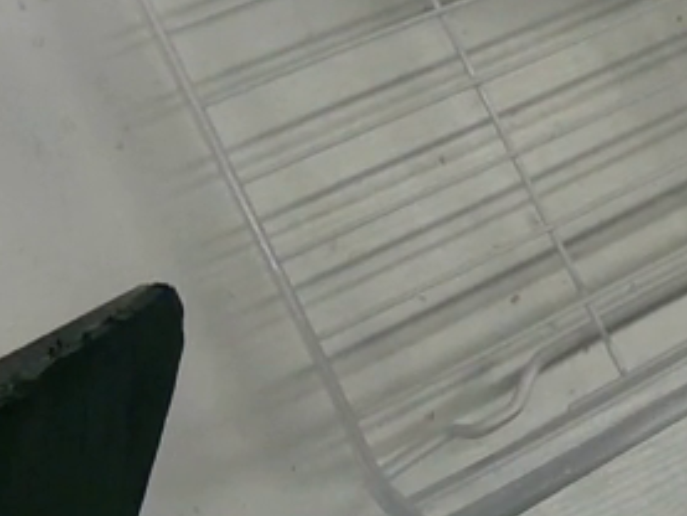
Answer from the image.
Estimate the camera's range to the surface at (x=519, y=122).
Its depth is about 13.9 in.

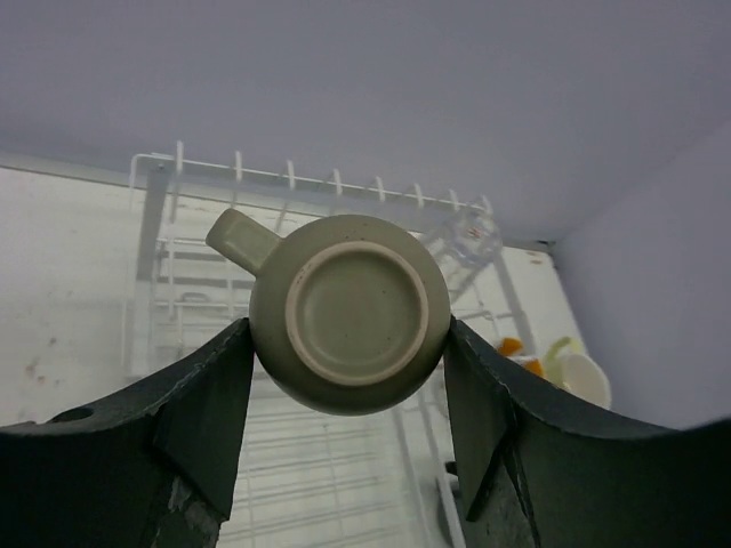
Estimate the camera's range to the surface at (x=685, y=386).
Its depth is about 27.3 in.

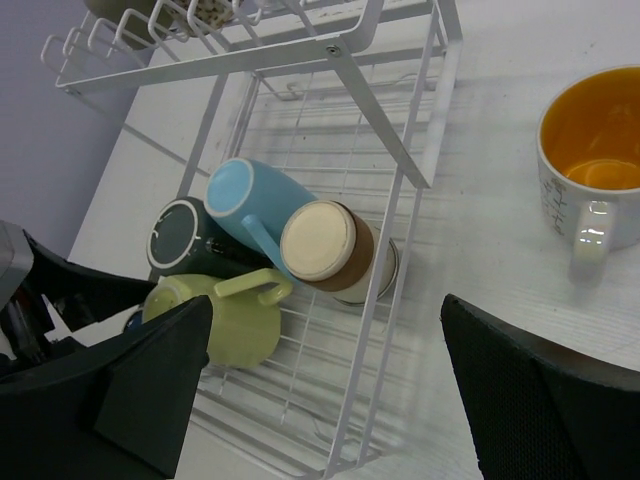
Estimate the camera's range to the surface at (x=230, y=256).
Its depth is about 15.0 in.

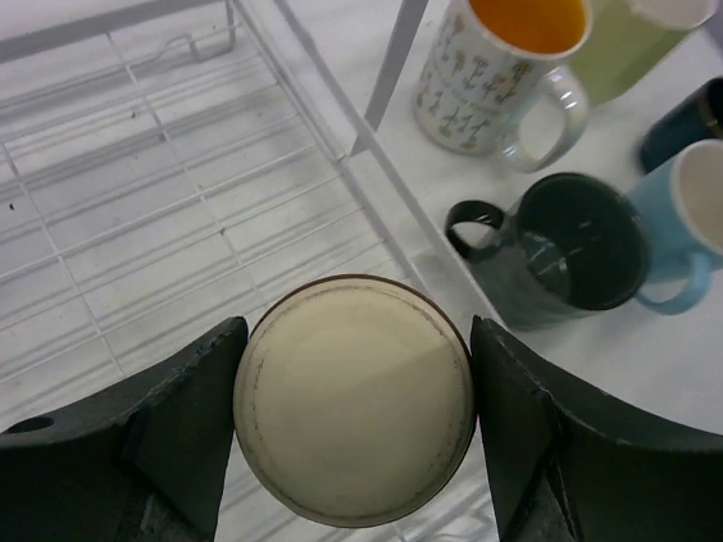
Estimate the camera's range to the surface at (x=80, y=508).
Its depth is about 2.7 in.

